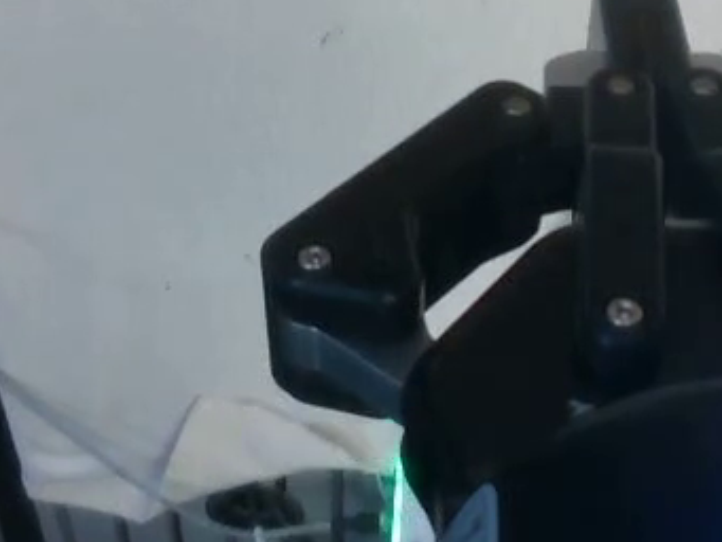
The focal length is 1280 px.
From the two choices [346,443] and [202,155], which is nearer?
[202,155]

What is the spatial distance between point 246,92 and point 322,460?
330 mm

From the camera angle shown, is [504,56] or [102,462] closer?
[504,56]

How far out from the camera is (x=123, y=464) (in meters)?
0.952

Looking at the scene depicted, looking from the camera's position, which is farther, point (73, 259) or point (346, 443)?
point (346, 443)

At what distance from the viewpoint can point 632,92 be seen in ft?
0.557

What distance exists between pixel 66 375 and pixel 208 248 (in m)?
0.166

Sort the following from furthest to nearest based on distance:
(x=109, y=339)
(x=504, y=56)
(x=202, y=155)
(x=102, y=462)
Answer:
(x=102, y=462), (x=109, y=339), (x=202, y=155), (x=504, y=56)

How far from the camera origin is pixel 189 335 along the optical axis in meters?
0.840

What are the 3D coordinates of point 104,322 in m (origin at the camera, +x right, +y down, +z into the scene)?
(-0.162, 0.032, 0.840)

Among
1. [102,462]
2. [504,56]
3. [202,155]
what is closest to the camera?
[504,56]

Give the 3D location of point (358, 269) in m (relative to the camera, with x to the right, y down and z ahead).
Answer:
(0.000, 0.000, 0.156)

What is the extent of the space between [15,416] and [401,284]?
0.809 m

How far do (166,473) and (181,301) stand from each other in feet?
0.612

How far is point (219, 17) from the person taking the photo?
2.151 ft

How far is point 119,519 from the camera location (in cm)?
101.7

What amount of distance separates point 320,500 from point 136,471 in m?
0.134

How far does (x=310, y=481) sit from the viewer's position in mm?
949

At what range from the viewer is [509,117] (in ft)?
0.579

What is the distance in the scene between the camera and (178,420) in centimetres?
90.6

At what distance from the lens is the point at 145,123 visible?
713mm

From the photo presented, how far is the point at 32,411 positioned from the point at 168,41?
0.348 metres

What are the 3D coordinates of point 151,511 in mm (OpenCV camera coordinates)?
(-155, 179, 993)
